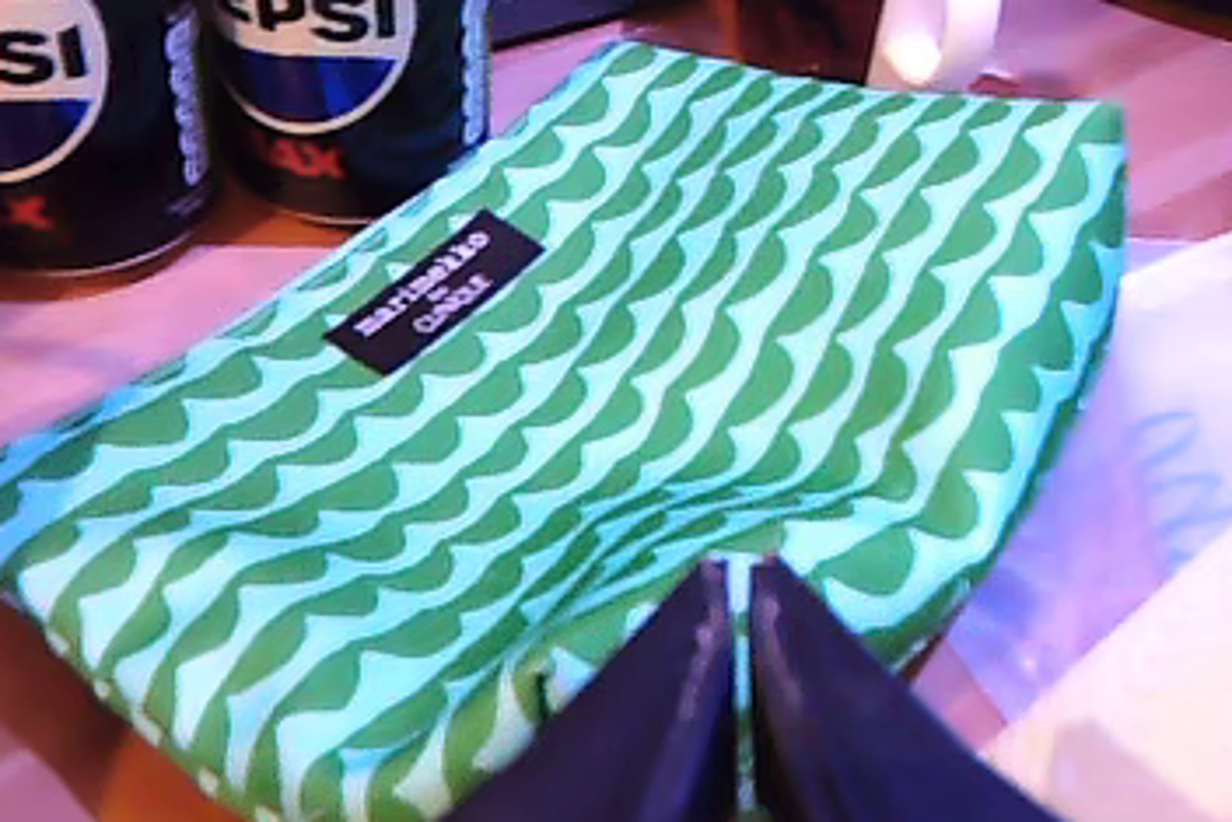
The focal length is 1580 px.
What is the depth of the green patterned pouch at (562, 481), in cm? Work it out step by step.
Real size ≈ 22.1 cm
Edge pixels: (152, 742), (1122, 127)
Size in pixels = √((1122 - 152)² + (742 - 127)²) = 1149 px
Distance from the camera = focal length · real size / size in pixels = 1580 · 22.1 / 1149 = 30.4 cm
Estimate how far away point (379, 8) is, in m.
0.338
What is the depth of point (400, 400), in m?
0.314
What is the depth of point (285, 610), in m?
0.246
